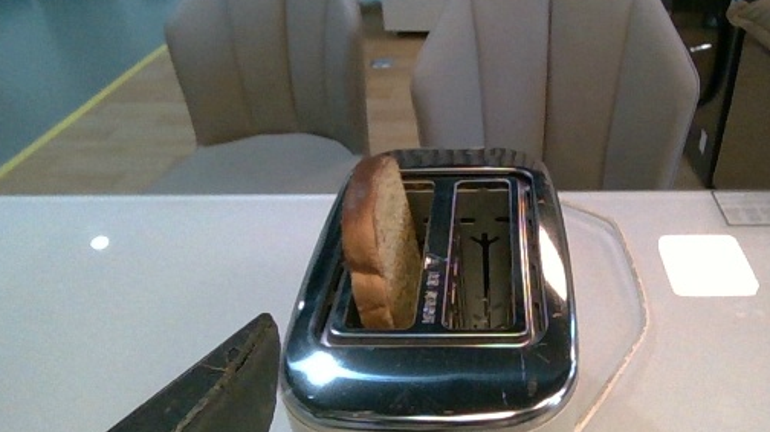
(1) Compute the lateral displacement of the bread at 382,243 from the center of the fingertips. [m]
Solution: 0.061 m to the left
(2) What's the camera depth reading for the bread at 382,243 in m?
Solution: 0.331 m
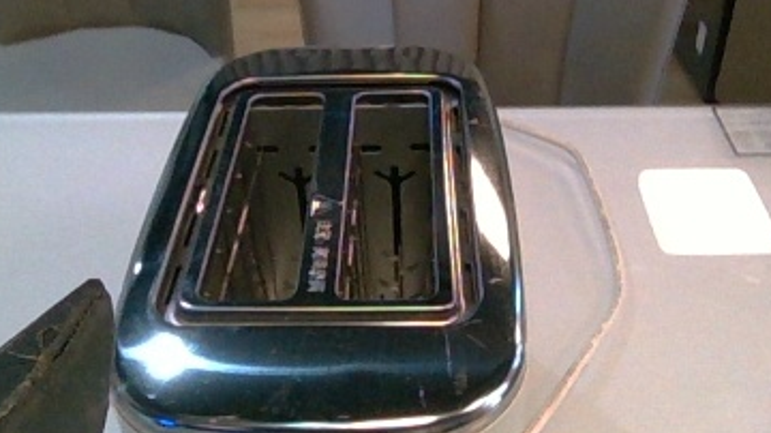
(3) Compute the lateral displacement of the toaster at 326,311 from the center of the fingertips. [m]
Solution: 0.030 m to the left
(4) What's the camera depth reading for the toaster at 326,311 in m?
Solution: 0.303 m
